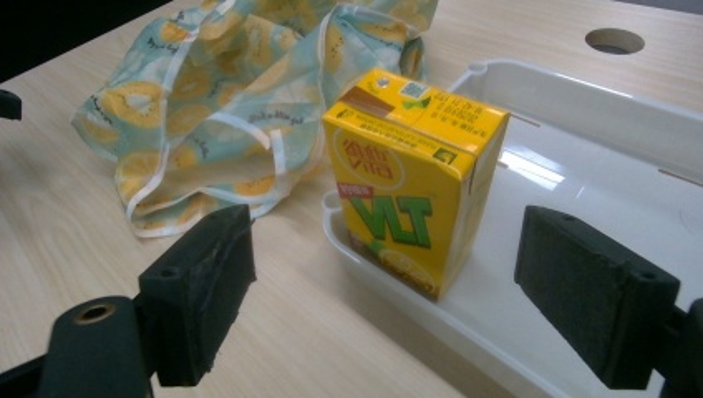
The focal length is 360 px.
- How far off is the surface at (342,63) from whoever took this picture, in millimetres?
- 252 mm
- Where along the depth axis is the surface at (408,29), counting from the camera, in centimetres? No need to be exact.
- 29 cm
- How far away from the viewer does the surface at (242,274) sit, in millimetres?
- 89 mm
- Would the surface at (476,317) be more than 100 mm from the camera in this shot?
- Yes
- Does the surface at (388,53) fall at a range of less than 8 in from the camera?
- No
